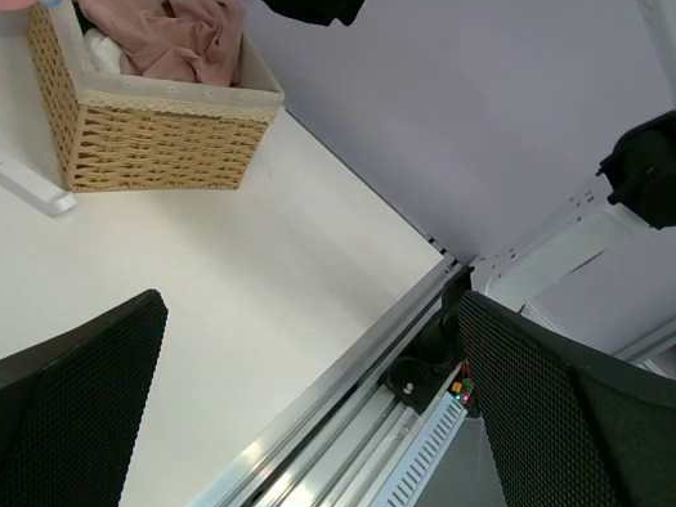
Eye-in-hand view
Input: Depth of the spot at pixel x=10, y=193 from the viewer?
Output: Its depth is about 56.9cm.
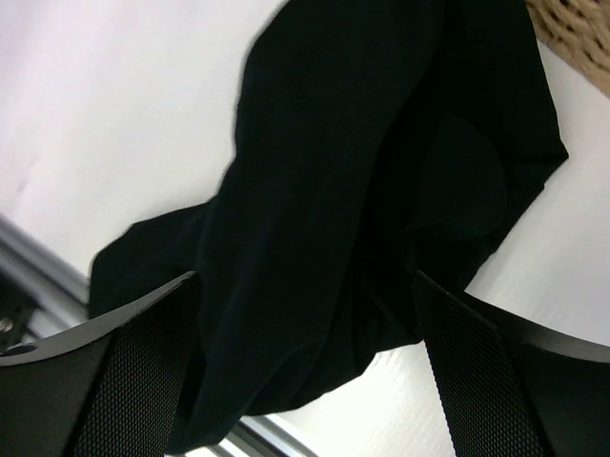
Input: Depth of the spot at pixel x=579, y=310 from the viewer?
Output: Its depth is about 25.5cm.
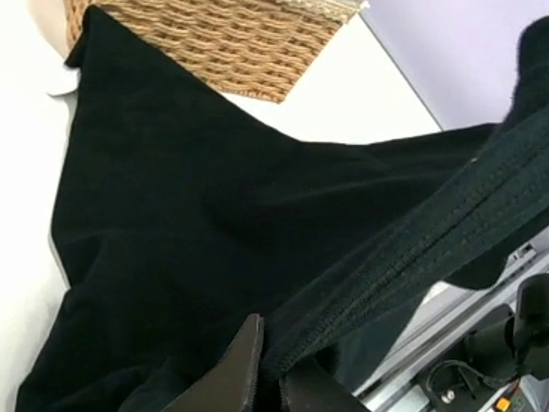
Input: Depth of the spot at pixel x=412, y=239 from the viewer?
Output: Its depth is about 12.5cm.
